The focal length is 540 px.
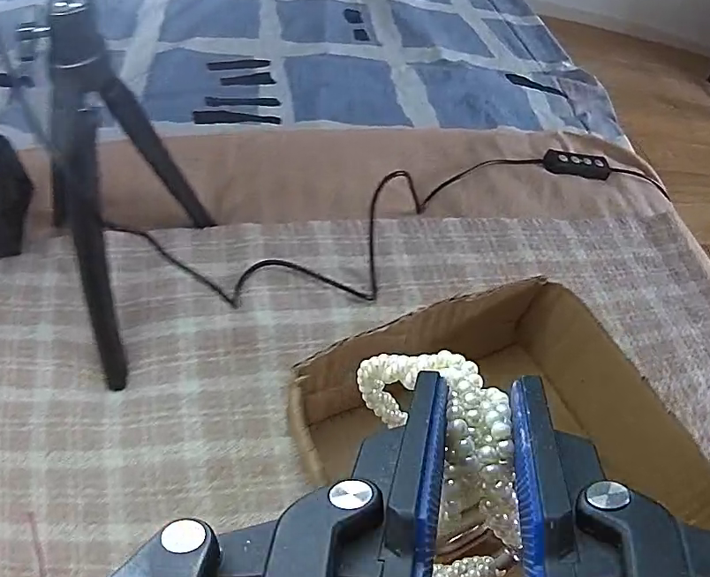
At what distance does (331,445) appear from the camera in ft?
0.927

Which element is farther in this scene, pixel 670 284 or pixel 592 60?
pixel 592 60

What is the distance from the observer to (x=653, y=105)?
127.3 cm

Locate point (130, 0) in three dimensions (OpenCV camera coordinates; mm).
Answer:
(-300, -343, 571)

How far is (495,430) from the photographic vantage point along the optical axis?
4.45 inches

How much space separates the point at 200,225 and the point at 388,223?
0.436ft

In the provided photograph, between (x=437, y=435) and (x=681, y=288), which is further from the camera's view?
(x=681, y=288)

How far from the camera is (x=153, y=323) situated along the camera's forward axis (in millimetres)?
316

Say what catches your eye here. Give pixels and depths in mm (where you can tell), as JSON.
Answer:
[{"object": "open cardboard box", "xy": [615, 367], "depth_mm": 274}, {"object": "bundled white pearl necklace", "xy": [474, 446]}]

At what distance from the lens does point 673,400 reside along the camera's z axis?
32.4cm

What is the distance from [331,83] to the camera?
0.515 meters

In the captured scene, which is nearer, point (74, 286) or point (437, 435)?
point (437, 435)

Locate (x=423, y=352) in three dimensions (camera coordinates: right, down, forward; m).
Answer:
(0.037, 0.035, 0.298)

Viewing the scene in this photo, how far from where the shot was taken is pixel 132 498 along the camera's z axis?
252 millimetres

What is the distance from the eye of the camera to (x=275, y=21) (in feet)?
1.917

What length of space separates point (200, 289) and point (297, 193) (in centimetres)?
10.7

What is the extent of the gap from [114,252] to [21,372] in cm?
10.3

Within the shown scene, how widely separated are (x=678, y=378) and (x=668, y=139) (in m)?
1.098
